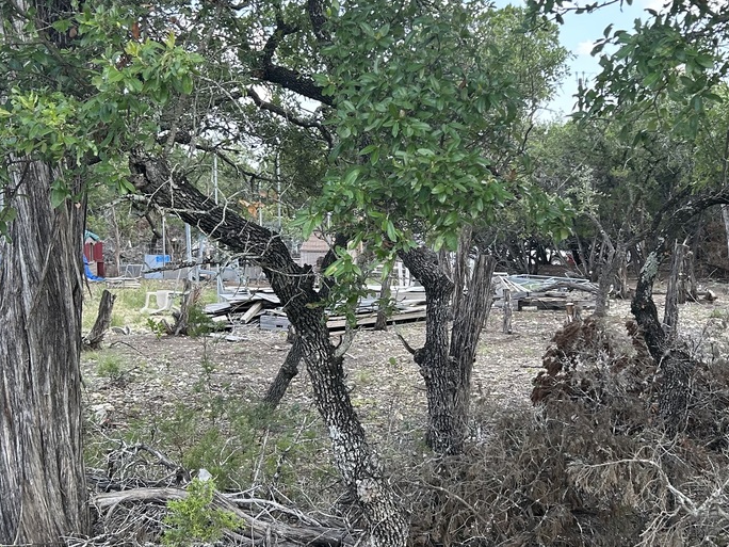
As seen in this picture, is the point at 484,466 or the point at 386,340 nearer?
the point at 484,466

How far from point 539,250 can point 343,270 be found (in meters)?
23.9

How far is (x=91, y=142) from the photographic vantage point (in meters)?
3.21

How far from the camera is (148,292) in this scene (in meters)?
21.1

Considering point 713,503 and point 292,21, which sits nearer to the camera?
point 713,503

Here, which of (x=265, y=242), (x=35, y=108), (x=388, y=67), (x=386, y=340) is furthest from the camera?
(x=386, y=340)

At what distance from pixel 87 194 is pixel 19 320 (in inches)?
36.5

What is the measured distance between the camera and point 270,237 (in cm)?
462

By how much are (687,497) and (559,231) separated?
1.49 m

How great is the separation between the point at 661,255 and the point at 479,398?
8.71 ft

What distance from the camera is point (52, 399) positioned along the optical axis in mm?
4771

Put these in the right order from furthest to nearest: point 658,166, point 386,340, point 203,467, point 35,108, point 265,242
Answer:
point 386,340 > point 658,166 > point 203,467 > point 265,242 > point 35,108

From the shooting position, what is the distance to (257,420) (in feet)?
23.9

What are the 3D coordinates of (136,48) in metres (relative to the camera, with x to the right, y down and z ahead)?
(-0.83, -0.83, 3.12)

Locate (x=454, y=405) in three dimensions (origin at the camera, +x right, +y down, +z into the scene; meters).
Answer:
(0.67, 0.95, 6.00)

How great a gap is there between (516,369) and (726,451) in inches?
243

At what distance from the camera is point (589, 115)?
4042mm

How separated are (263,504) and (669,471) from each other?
2.31m

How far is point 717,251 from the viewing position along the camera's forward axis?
2405 cm

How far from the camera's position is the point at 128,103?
10.7 ft

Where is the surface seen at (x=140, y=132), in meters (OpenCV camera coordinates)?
(-0.87, -0.56, 3.36)

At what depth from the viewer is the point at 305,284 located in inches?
185

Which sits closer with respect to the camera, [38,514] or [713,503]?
[713,503]
